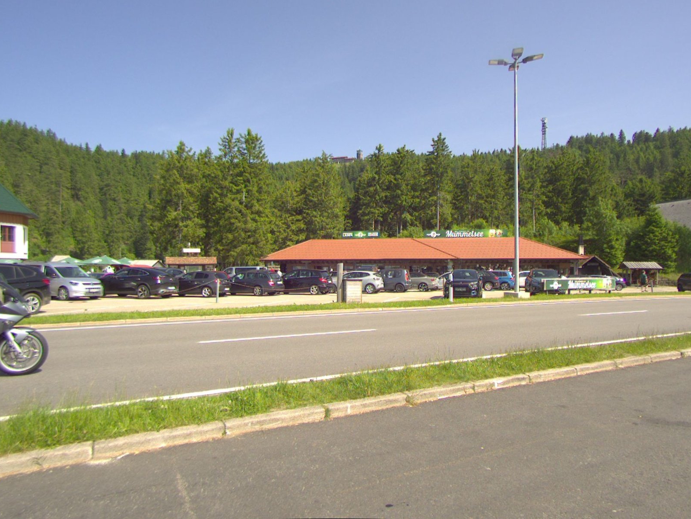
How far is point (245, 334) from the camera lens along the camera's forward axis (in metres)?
8.67

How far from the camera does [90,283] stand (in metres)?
20.3

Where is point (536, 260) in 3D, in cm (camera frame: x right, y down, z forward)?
(2428, 13, 5471)

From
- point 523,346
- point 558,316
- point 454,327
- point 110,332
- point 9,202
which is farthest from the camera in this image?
point 9,202

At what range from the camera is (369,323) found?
10477 millimetres

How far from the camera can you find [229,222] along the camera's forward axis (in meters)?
57.2

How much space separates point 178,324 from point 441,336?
20.3 feet

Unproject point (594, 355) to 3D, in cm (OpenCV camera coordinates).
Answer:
(382, 142, 661)

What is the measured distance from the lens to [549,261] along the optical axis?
5464 centimetres

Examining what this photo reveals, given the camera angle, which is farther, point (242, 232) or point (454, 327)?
point (242, 232)

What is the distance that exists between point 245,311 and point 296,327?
10.7 feet

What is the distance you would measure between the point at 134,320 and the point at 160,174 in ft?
179

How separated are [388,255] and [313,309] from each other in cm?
4112

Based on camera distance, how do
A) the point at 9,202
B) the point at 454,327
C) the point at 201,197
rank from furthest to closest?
the point at 201,197
the point at 9,202
the point at 454,327

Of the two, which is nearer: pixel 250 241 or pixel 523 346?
pixel 523 346

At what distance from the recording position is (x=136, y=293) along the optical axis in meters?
21.3

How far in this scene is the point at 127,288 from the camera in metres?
21.5

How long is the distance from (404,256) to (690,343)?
46092 mm

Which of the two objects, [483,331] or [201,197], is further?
[201,197]

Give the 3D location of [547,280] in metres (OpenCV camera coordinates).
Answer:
(9.78, 0.97, 20.84)

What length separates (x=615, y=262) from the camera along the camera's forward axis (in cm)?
5680

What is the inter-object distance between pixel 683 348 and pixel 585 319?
4.44 metres

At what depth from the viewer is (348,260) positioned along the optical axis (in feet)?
190
